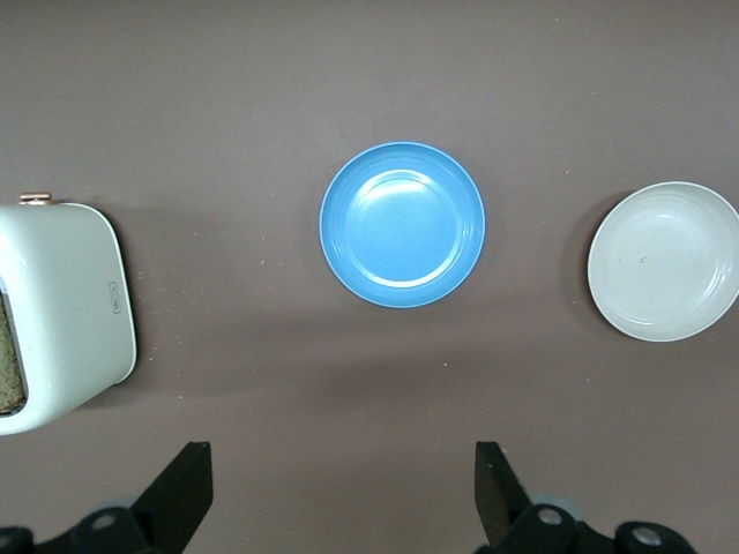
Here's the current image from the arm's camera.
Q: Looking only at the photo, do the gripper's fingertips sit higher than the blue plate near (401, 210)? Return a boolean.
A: false
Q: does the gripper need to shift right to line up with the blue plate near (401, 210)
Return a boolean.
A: true
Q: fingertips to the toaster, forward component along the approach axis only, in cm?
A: 28.0 cm
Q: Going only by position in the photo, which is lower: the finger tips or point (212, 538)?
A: point (212, 538)
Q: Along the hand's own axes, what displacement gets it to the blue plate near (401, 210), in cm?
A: right 4.4 cm; up 11.5 cm; forward 39.9 cm
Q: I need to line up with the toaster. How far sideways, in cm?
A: left 29.7 cm
